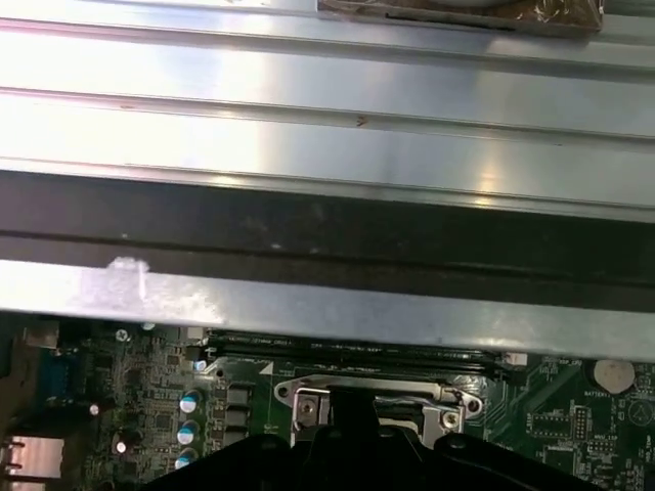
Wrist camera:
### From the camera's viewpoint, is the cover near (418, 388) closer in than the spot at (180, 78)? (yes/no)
Yes

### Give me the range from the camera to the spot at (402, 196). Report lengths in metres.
About 0.231 m

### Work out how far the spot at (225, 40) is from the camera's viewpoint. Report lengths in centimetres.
About 22.9 cm

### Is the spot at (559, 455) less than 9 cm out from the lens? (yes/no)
No

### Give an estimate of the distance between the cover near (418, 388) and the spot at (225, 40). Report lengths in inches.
About 8.5 in

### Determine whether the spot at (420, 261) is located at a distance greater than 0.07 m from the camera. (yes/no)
No

